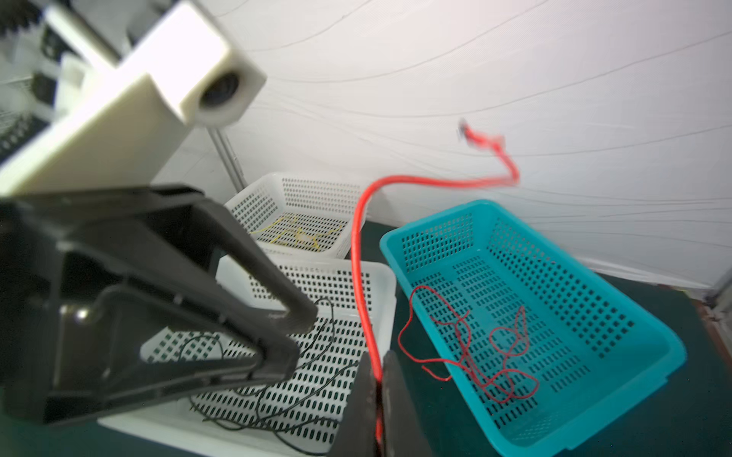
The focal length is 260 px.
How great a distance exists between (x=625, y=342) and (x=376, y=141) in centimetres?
52.8

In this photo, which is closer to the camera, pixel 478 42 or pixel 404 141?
pixel 478 42

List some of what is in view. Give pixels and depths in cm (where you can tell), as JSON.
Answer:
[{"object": "teal basket", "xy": [432, 221], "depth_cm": 52.4}, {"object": "red cable", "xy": [358, 253]}]

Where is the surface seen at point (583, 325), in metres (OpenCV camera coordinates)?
(0.332, 0.153, 0.409)

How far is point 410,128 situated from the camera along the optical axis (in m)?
0.55

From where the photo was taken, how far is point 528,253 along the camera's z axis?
485 mm

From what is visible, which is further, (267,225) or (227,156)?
(227,156)

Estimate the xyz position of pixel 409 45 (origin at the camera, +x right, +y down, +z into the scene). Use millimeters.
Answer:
(62, -297, 460)

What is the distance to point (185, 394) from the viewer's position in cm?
11.1

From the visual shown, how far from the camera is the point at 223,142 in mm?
789

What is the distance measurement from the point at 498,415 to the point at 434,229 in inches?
11.78

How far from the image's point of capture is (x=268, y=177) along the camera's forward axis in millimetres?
729

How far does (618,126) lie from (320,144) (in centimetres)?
58.3

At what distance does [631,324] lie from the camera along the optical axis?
0.35 m

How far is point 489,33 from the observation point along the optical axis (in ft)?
1.34

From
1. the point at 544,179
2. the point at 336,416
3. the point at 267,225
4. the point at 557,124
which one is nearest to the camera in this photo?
the point at 336,416

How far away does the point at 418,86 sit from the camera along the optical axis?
49.4 cm

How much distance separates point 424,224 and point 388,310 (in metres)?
0.20
